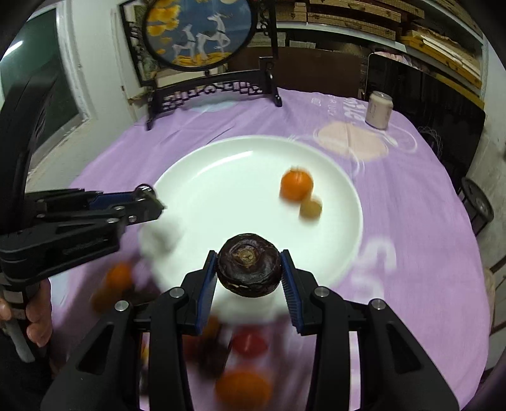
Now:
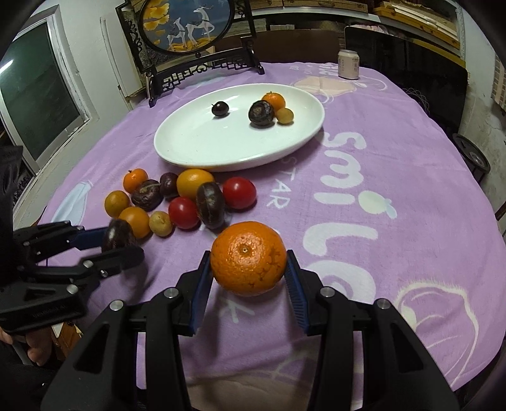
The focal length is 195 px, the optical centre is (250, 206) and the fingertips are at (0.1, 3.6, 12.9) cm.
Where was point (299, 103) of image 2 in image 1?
[328, 184]
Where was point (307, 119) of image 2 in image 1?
[339, 218]
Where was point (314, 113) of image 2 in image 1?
[349, 214]
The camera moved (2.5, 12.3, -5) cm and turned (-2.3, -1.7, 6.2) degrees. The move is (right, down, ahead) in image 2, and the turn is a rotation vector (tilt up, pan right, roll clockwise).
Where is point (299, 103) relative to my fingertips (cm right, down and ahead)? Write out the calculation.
In image 1: (328, 184)
Lens distortion: too large to triangulate
Depth by eye ≈ 28.3 cm
Right of the camera ≈ 8.1 cm
Down from the camera ≈ -17.1 cm
Offset = (right, down, depth) − fingertips = (8.1, -17.1, 28.3) − (0.1, 3.6, 12.9) = (8.0, -20.7, 15.4) cm
Between the fingers? no
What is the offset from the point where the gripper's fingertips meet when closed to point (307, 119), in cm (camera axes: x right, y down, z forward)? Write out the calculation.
In image 1: (339, 218)
Lens distortion: too large to triangulate
Depth by eye ≈ 25.3 cm
Right of the camera ≈ 8.2 cm
Down from the camera ≈ -12.6 cm
Offset = (right, down, depth) − fingertips = (8.2, -12.6, 25.3) − (0.1, 3.6, 12.9) = (8.1, -16.2, 12.4) cm
Between the fingers? no
